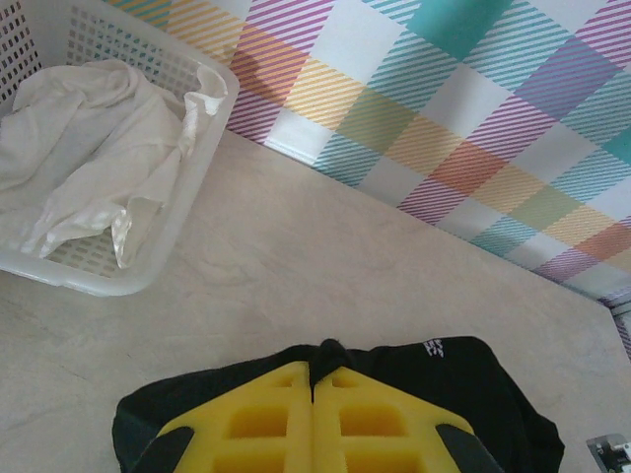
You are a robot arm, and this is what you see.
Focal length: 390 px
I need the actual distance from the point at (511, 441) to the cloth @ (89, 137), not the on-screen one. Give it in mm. Roughly 583 millimetres.
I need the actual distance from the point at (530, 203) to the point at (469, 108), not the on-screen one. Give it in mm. Roughly 236 millimetres.
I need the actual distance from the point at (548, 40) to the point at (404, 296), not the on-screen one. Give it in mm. Roughly 372 millimetres.
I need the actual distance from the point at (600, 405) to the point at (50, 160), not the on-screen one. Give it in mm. Roughly 872 millimetres.
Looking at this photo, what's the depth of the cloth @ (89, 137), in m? The depth is 0.393 metres.
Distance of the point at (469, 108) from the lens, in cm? Close to 53.5 centimetres.
